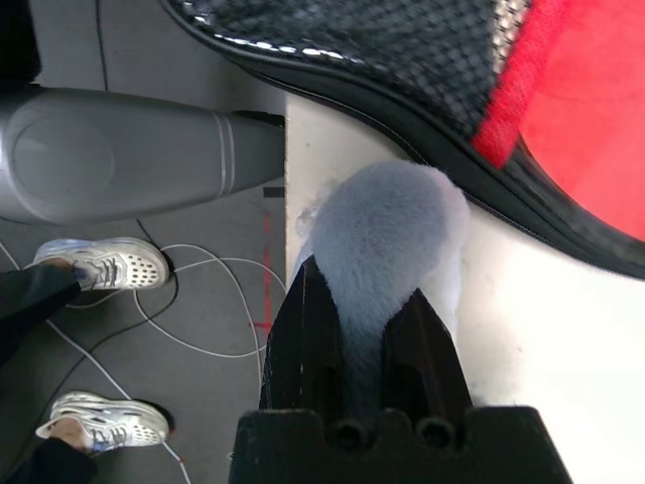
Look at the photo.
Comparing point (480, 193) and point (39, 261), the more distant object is point (39, 261).
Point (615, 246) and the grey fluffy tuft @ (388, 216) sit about 3.6 inches from each other.
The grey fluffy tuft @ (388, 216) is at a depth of 4.1 inches.
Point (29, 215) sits 9.5 inches from the camera.
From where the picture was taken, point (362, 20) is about 4.5 inches away.
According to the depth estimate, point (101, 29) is 31.4 inches from the camera.
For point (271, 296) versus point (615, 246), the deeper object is point (271, 296).
